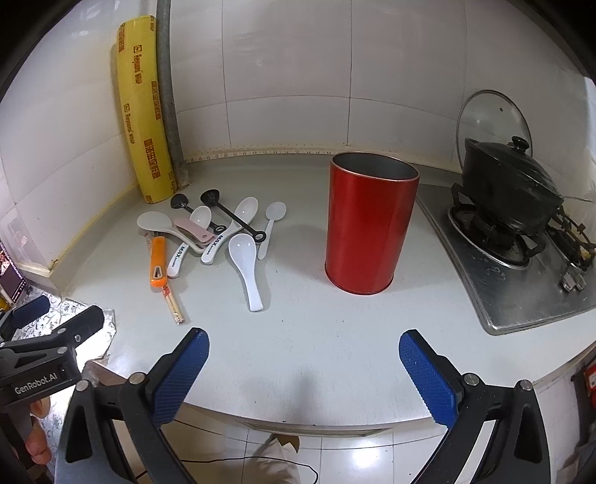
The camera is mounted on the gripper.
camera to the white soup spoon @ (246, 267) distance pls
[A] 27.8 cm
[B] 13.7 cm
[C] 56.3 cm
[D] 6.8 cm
[A]

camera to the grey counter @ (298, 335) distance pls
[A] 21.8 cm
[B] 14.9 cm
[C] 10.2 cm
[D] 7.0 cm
[A]

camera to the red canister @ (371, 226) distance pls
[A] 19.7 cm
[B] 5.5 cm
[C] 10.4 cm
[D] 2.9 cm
[A]

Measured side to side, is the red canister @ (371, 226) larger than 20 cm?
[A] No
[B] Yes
[A]

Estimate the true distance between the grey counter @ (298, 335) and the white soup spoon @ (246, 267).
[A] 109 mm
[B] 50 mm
[A]

